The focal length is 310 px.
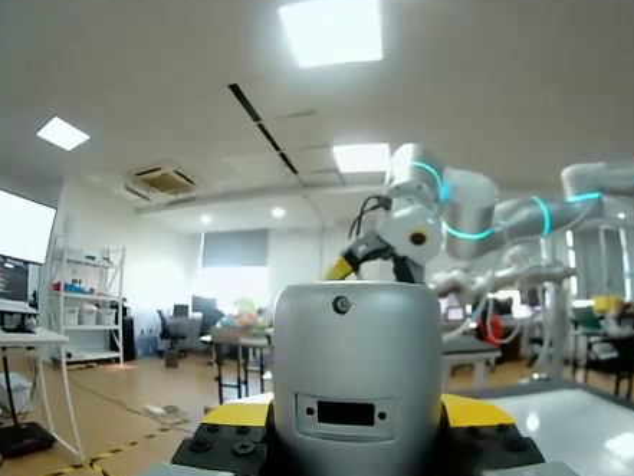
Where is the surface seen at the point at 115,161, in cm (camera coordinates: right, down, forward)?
(-259.3, -101.3, 318.7)

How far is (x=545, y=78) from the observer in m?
1.65

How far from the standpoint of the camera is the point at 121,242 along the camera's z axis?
4362mm

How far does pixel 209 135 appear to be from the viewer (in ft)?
9.59

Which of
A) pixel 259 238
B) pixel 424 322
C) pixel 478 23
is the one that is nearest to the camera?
pixel 424 322

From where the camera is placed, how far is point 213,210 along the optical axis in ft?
15.90

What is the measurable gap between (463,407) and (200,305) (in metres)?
5.78

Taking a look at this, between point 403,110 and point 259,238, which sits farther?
point 259,238

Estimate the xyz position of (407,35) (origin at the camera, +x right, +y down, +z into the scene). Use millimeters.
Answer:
(532, -1367, 1633)

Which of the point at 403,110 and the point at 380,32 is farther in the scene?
the point at 403,110

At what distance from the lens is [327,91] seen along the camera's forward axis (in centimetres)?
229.7

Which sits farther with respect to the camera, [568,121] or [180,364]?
[180,364]

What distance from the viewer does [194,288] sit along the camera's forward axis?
17.837 ft

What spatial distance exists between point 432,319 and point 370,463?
0.145 feet

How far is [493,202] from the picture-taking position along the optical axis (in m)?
0.48

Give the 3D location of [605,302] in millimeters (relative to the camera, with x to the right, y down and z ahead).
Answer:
(4454, 906, 3063)

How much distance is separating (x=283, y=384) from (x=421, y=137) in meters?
3.17

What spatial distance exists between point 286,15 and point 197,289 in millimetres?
4984

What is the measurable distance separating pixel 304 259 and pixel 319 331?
5.30m

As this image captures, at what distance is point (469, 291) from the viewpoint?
1488 mm

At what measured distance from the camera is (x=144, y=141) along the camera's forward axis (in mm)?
2863

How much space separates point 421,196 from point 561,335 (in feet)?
6.81

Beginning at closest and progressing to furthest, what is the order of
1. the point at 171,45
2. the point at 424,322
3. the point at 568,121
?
the point at 424,322 < the point at 171,45 < the point at 568,121
